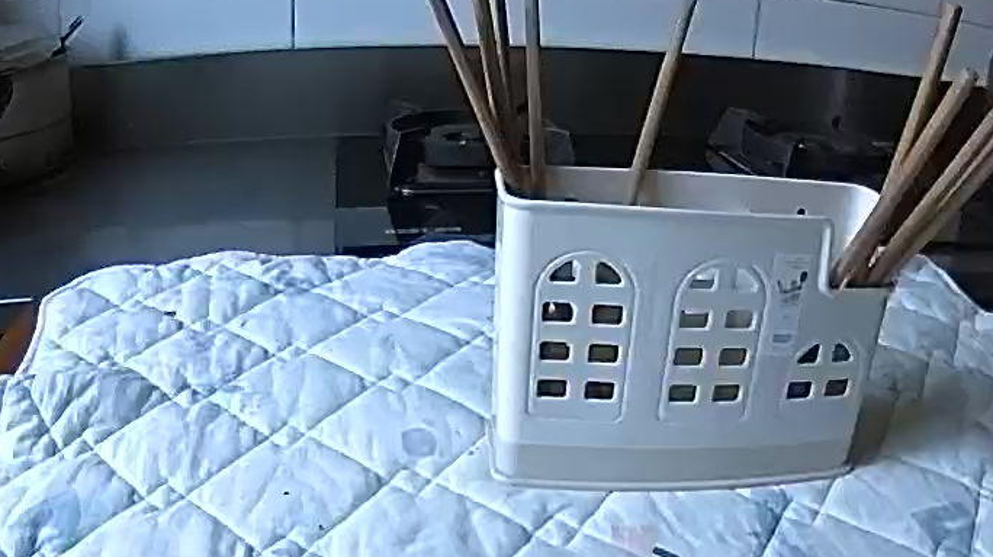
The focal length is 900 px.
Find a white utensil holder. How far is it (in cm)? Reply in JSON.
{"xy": [675, 340], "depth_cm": 40.6}
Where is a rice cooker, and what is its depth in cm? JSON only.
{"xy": [6, 90], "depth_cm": 83.7}
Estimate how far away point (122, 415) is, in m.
0.473
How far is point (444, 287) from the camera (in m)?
0.650
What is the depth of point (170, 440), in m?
0.456
